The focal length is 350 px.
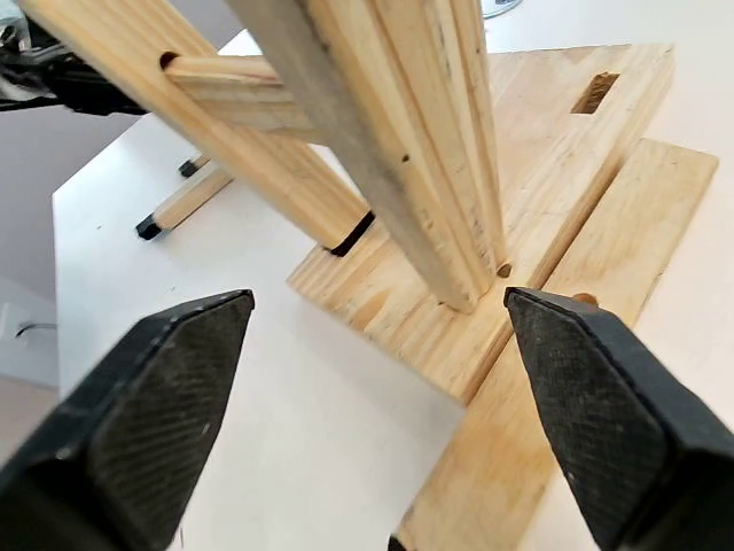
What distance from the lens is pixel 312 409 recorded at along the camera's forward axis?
19.4 cm

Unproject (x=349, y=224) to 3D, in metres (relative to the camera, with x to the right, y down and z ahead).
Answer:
(-0.018, -0.040, 0.231)

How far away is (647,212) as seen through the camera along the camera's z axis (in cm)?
15.4

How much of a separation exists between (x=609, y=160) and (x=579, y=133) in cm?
2.5

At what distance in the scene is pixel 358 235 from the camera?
234 mm

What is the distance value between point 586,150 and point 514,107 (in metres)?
0.068

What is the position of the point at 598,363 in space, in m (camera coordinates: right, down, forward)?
(0.038, 0.014, 0.061)

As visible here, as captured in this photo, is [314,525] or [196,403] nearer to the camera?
[196,403]

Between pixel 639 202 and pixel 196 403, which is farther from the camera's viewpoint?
pixel 639 202

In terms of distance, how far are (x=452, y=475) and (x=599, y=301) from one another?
90 mm

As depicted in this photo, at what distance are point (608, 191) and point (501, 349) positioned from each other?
0.310ft

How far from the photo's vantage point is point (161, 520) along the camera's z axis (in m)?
0.061

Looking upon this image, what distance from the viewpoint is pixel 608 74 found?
0.206 metres

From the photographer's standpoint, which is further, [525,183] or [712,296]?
[525,183]

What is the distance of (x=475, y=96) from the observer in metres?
0.097

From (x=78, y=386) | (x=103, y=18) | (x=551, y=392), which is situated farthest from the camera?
(x=103, y=18)

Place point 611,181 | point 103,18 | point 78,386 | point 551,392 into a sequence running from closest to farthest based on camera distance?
point 78,386
point 551,392
point 103,18
point 611,181

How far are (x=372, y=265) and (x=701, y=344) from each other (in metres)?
0.155

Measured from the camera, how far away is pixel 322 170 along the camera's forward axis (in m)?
0.210

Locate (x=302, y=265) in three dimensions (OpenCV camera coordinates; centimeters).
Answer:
(-5.2, -1.3, 24.2)

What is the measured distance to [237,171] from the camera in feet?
0.607

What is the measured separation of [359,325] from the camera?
0.633 feet

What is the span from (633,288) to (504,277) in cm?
4.9
